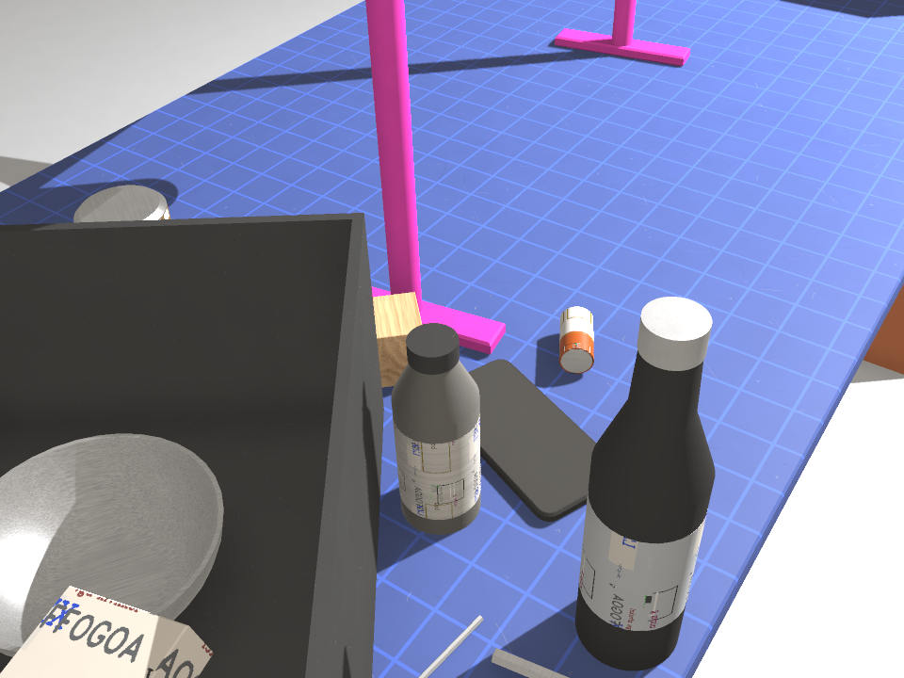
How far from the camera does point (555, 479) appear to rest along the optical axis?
63.4cm

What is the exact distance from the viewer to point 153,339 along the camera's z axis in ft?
2.113

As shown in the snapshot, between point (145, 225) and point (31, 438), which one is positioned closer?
point (145, 225)

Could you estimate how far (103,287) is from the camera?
615mm

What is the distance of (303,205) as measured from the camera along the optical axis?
915mm

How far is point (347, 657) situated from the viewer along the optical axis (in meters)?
0.425

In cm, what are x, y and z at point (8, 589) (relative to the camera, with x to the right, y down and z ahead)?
(-26.2, 14.8, 56.6)

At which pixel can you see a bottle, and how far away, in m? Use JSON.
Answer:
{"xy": [648, 496], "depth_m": 0.445}

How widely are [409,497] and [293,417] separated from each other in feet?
0.439

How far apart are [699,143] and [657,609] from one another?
0.612 metres

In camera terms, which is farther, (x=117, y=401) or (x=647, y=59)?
(x=647, y=59)

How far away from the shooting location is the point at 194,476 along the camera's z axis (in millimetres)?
594

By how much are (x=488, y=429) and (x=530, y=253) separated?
0.227 metres

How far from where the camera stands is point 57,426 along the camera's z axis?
692 mm

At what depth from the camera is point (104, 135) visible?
2.403 m

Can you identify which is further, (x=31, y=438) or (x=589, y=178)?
(x=589, y=178)

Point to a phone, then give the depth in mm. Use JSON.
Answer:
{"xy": [531, 442], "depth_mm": 661}

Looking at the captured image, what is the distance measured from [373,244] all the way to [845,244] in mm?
418

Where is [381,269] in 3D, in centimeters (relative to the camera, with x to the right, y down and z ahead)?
(-6.1, -6.0, 83.2)
